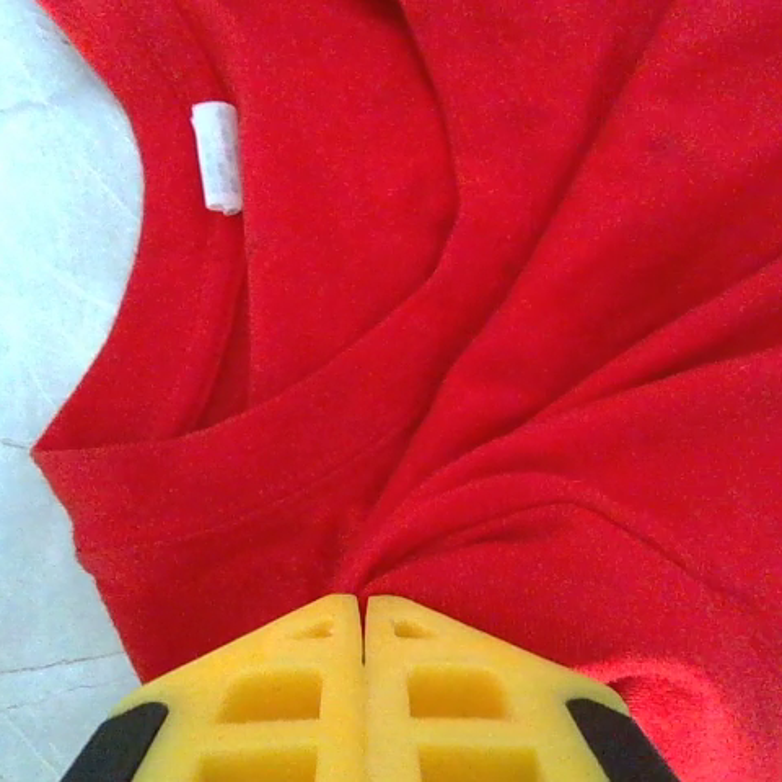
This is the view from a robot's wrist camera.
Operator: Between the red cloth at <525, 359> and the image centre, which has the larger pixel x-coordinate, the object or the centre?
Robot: the object
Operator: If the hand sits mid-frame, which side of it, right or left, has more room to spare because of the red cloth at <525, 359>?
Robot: left
